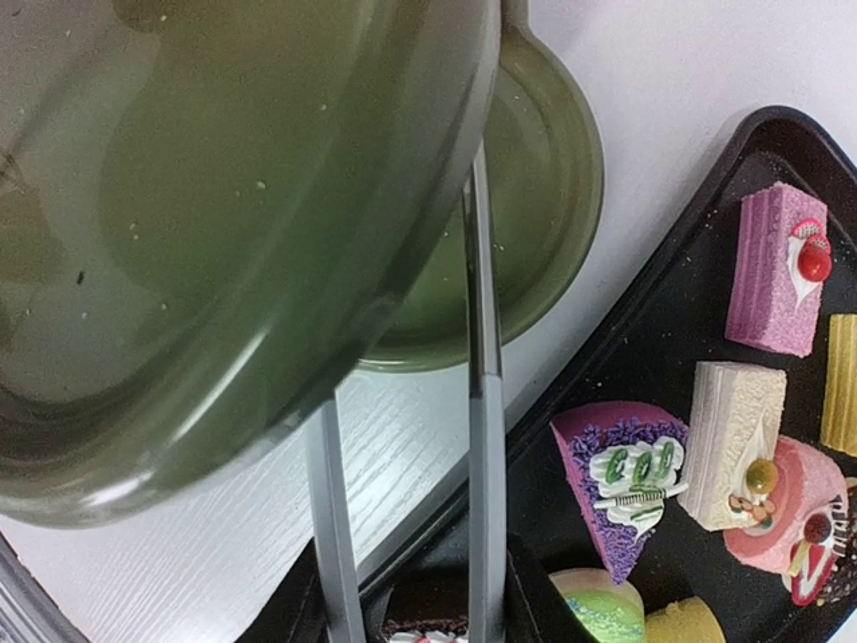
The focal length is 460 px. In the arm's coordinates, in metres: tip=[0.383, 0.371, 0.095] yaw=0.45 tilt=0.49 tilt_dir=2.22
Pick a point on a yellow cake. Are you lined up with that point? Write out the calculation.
Yellow cake: pixel (686, 622)
Spot straight below the gripper: (441, 450)
Offset right in the picture: about 0.113 m
Offset up in the picture: about -0.086 m
Picture right, in the arm's axes = (cos(yaw), sin(yaw)) = (cos(0.45), sin(0.45)) = (0.900, 0.435)
Picture up, in the arm's axes = (-sin(yaw), cos(yaw)) = (-0.435, 0.900)
Move = offset right * picture right + offset up * picture up = 0.113 * (0.900, 0.435) + (-0.086) * (-0.435, 0.900) = (0.139, -0.028) m
New position = tip + move = (0.383, 0.371) + (0.139, -0.028) = (0.522, 0.343) m
Length of the move = sqrt(0.139^2 + (-0.028)^2) = 0.142 m
Lined up (within 0.02 m)? 0.142 >= 0.02, so no
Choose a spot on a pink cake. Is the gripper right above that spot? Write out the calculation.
Pink cake: pixel (784, 267)
Spot straight below the gripper: (441, 450)
Offset right in the picture: about 0.136 m
Offset up in the picture: about 0.071 m
Picture right, in the arm's axes = (cos(yaw), sin(yaw)) = (cos(0.45), sin(0.45)) = (0.900, 0.435)
Picture up, in the arm's axes = (-sin(yaw), cos(yaw)) = (-0.435, 0.900)
Move = offset right * picture right + offset up * picture up = 0.136 * (0.900, 0.435) + 0.071 * (-0.435, 0.900) = (0.092, 0.123) m
New position = tip + move = (0.383, 0.371) + (0.092, 0.123) = (0.475, 0.494) m
Length of the move = sqrt(0.092^2 + 0.123^2) = 0.154 m
Lined up (within 0.02 m)? 0.154 >= 0.02, so no
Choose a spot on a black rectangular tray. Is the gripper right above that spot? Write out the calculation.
Black rectangular tray: pixel (664, 327)
Spot straight below the gripper: (441, 450)
Offset right in the picture: about 0.097 m
Offset up in the picture: about 0.049 m
Picture right, in the arm's axes = (cos(yaw), sin(yaw)) = (cos(0.45), sin(0.45)) = (0.900, 0.435)
Picture up, in the arm's axes = (-sin(yaw), cos(yaw)) = (-0.435, 0.900)
Move = offset right * picture right + offset up * picture up = 0.097 * (0.900, 0.435) + 0.049 * (-0.435, 0.900) = (0.066, 0.086) m
New position = tip + move = (0.383, 0.371) + (0.066, 0.086) = (0.449, 0.457) m
Length of the move = sqrt(0.066^2 + 0.086^2) = 0.108 m
Lined up (within 0.02 m)? 0.108 >= 0.02, so no
